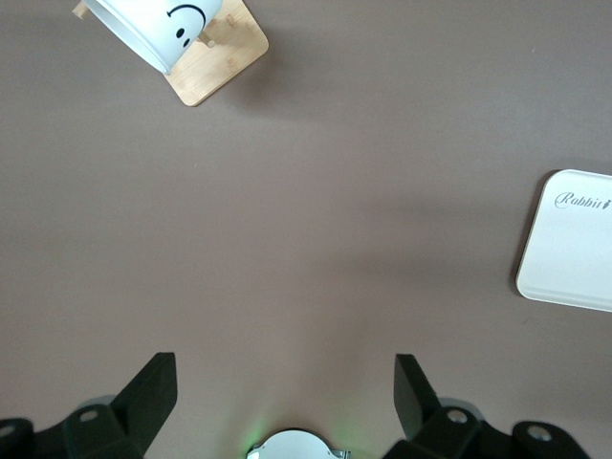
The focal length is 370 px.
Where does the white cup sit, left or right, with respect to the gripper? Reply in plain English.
The white cup is positioned to the gripper's left.
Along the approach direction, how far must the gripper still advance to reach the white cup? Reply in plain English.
In the pointing direction, the distance still to close between the jaws and the white cup is 15.4 cm.
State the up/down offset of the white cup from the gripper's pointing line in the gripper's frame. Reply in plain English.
In the tool frame, the up-or-down offset from the tool line to the white cup is 21.6 cm up.
